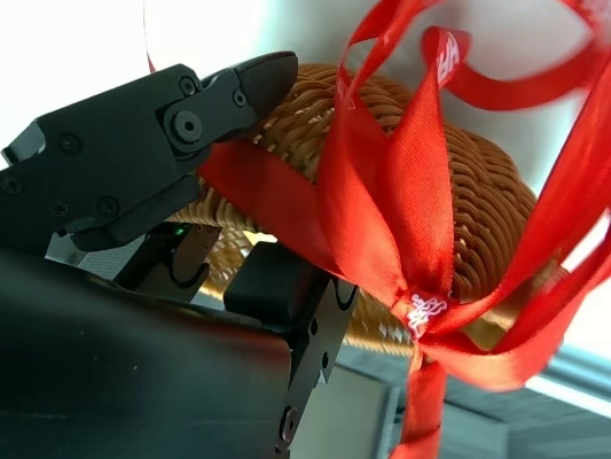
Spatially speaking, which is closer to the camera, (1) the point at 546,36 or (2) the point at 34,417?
(2) the point at 34,417

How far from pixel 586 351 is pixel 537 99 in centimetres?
25.6

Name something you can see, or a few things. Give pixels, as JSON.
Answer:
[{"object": "woven wall", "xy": [474, 195]}]

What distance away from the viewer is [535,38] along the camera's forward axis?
6.53 inches

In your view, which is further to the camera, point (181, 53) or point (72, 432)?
point (181, 53)

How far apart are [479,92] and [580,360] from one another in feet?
0.942

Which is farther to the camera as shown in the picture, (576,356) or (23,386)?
(576,356)

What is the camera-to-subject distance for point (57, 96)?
291 millimetres

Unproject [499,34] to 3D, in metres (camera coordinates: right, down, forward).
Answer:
(0.073, -0.073, 0.169)

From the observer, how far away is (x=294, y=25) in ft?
0.643

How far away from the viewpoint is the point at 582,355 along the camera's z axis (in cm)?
36.4

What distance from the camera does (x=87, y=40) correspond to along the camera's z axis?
0.787 ft

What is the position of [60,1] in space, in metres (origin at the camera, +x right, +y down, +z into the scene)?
(-0.125, -0.116, 0.222)

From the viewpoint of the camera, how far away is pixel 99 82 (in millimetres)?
266

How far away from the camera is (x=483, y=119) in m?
0.206

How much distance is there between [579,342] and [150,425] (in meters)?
0.369

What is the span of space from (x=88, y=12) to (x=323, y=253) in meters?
0.193

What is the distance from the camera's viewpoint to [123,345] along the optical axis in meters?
0.062
